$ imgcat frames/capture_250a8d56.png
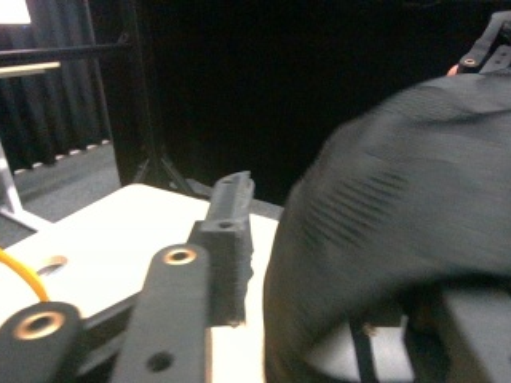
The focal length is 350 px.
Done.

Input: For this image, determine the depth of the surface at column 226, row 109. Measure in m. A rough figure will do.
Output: 1.3 m
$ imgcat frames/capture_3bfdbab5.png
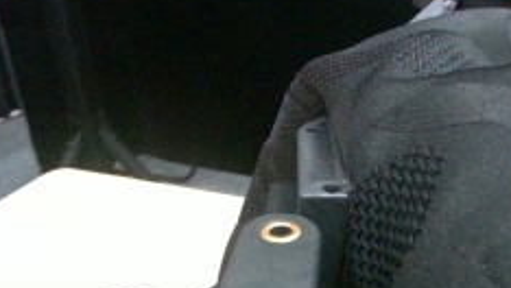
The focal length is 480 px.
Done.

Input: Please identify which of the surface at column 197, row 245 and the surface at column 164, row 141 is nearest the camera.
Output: The surface at column 197, row 245
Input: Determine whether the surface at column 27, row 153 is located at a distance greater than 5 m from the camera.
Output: No
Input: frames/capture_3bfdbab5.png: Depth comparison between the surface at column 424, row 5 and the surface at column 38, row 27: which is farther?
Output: The surface at column 38, row 27
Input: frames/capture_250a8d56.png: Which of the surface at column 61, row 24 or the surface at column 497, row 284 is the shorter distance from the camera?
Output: The surface at column 497, row 284
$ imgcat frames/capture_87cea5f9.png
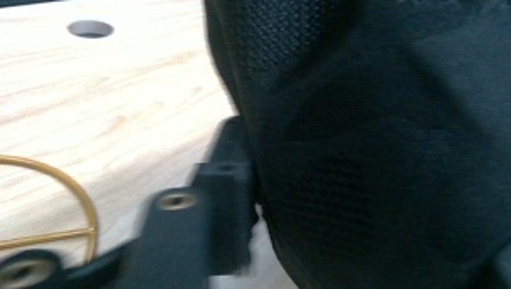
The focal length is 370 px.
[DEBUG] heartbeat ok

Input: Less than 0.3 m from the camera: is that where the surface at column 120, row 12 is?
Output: No
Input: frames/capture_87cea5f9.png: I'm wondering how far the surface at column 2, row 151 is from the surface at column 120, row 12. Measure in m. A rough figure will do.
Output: 0.3 m
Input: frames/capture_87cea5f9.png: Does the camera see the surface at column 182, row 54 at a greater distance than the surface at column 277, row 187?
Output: Yes
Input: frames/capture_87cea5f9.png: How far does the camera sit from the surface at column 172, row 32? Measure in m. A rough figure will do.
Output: 0.5 m
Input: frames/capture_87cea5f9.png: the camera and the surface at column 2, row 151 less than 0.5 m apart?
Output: Yes
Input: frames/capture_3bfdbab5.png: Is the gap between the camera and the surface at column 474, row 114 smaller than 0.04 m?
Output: No
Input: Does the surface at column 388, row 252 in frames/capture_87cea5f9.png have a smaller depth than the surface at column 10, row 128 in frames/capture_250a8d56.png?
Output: Yes
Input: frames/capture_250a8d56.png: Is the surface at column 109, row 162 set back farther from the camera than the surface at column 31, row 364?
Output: Yes
